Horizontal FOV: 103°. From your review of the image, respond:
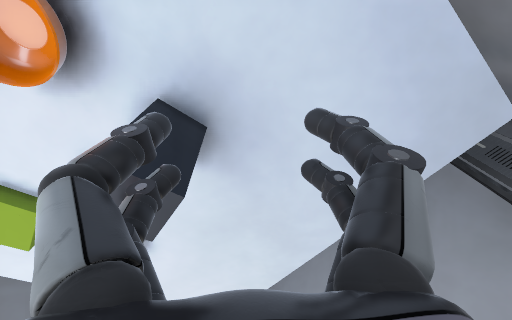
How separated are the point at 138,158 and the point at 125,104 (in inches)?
12.03

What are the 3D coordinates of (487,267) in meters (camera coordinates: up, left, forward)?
(-0.490, -1.055, 0.941)

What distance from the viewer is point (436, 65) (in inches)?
13.09

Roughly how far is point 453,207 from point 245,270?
123.7cm

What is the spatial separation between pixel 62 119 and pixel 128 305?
44.1cm

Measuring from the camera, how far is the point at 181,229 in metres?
0.52

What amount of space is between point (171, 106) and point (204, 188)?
185 mm

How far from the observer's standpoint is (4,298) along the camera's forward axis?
1642 mm

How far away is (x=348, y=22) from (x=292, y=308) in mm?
362

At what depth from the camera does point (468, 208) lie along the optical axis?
1.09 metres

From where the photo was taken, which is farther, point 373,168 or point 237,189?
point 237,189

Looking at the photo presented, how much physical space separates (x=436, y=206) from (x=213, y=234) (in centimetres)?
135.2

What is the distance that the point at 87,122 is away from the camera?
1.149ft

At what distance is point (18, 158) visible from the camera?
380mm

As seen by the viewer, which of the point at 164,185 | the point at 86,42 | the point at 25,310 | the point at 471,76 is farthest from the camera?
the point at 25,310

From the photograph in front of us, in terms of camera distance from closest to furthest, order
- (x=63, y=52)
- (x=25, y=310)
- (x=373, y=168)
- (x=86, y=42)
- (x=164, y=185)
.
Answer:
(x=373, y=168)
(x=164, y=185)
(x=63, y=52)
(x=86, y=42)
(x=25, y=310)

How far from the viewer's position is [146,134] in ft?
0.32

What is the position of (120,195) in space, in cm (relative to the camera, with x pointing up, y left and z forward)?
(-3.7, 14.0, 21.3)

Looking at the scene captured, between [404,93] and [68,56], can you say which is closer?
[68,56]

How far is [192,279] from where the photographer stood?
2.130 ft

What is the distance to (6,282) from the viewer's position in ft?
5.59

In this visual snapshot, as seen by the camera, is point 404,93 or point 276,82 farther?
point 404,93

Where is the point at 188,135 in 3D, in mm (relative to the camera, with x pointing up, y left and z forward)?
(37, 102, 311)
